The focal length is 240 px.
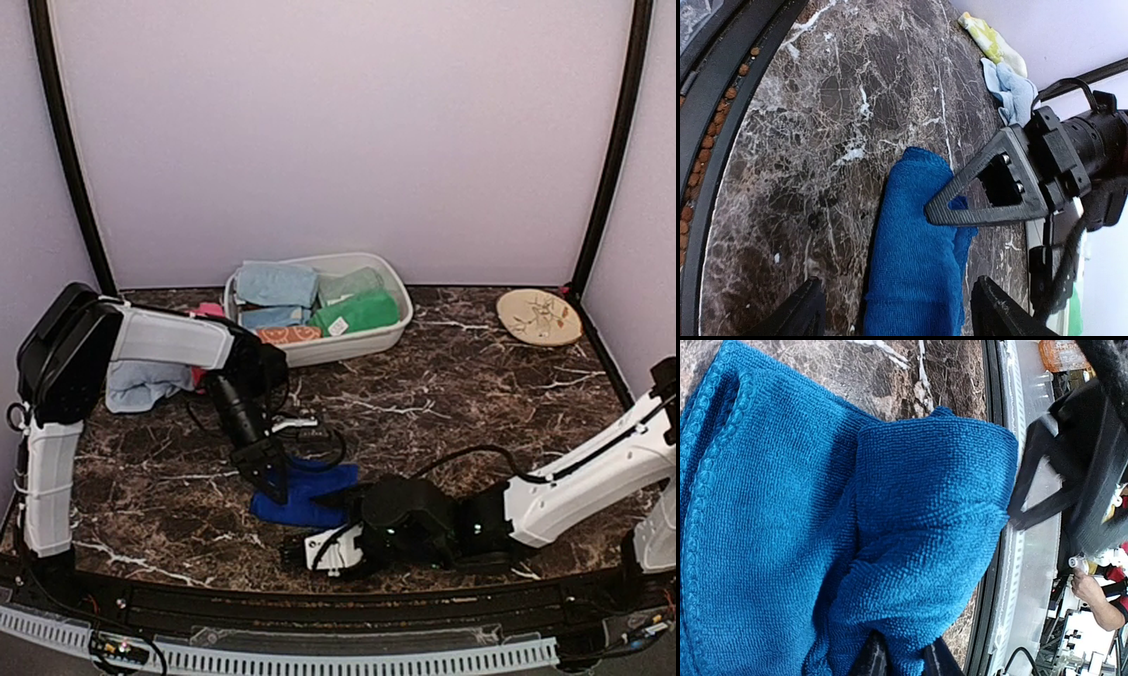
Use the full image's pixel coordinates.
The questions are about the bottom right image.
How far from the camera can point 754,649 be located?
0.225 ft

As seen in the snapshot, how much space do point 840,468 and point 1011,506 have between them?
10.5cm

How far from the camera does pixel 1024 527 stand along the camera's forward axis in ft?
0.456

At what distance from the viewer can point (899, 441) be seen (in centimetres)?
8.3

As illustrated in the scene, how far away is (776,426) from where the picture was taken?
7.4 cm

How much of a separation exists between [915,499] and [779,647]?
0.255 ft

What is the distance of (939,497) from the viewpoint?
75 mm

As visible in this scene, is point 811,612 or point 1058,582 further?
point 1058,582

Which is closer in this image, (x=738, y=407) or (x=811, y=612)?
(x=738, y=407)

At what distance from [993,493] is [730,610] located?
0.101 m

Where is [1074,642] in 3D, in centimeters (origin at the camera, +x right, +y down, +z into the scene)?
(236.5, 177.8, 225.2)

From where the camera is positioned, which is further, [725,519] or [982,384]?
[982,384]

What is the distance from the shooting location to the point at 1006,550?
0.245 m

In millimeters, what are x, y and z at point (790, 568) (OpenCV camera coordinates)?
(-40, 23, 82)

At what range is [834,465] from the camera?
9.7 centimetres

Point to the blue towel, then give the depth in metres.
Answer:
[924, 516], 0.077 metres

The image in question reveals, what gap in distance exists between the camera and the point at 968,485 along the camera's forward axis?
75 mm
